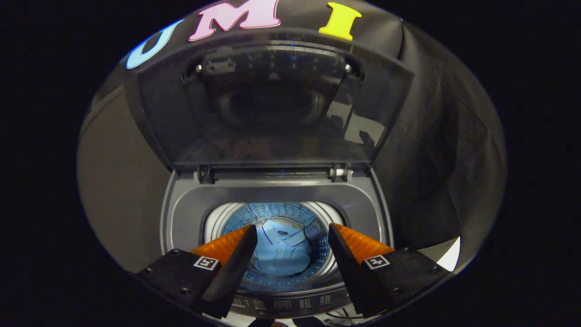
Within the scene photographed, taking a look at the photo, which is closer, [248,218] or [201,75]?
[201,75]

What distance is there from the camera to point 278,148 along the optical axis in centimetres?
20.2

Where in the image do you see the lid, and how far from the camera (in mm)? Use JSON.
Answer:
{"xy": [272, 100], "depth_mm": 149}

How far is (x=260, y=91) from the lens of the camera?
0.450 ft

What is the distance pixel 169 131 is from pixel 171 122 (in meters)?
0.018

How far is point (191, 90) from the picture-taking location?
0.369 ft

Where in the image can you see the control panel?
[283,305]

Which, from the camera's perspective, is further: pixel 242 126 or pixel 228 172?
pixel 228 172

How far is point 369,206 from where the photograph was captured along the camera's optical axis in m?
0.216

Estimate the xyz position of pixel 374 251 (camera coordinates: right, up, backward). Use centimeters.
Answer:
(6.0, -7.0, -8.1)

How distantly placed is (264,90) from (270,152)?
0.323 feet

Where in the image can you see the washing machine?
(277, 213)

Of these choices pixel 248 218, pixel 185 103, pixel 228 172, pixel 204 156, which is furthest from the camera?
pixel 248 218

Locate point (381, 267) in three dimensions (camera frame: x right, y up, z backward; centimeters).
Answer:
(5.1, -6.5, -5.5)

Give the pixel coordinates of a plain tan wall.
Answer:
(118,181)

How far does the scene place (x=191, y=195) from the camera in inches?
7.98

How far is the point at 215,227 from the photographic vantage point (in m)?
0.251

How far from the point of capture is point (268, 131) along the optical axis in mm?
181

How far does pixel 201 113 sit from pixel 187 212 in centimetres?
18.4

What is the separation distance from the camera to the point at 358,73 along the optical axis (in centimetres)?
12.5

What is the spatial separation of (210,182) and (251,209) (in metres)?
0.111

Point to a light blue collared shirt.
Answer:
(280, 252)
